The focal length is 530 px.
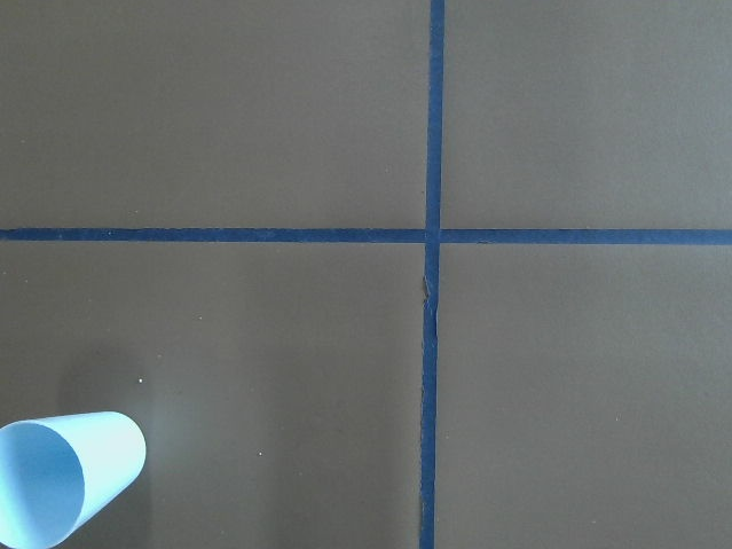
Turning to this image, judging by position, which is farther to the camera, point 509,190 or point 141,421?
point 141,421

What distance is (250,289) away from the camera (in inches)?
15.34

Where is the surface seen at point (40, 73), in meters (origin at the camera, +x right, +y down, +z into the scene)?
(-0.260, -0.160, 0.421)

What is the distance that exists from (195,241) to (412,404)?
0.200 meters

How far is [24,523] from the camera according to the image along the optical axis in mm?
331

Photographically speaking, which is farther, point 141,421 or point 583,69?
point 141,421

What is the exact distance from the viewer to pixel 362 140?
1.256ft

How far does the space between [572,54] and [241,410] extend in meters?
0.344

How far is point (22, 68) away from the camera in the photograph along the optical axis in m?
0.424

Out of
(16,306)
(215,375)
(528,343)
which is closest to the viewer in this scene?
(528,343)

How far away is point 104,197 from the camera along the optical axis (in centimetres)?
40.9

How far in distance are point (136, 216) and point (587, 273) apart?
331 mm

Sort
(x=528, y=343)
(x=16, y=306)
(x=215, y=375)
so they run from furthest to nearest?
(x=16, y=306)
(x=215, y=375)
(x=528, y=343)

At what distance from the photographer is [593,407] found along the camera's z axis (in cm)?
35.3

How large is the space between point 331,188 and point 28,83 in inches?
10.41

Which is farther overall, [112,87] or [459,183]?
[112,87]

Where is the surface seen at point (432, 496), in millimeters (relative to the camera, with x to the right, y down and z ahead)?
(46, 153, 365)

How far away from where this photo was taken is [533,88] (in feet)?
1.206

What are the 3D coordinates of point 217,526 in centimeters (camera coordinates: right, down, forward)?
(-10.8, 18.3, 38.5)

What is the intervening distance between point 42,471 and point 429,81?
1.249 feet

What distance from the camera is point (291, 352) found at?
38.3cm

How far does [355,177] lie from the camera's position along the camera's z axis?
382 mm

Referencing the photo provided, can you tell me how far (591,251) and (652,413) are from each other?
11.3 cm
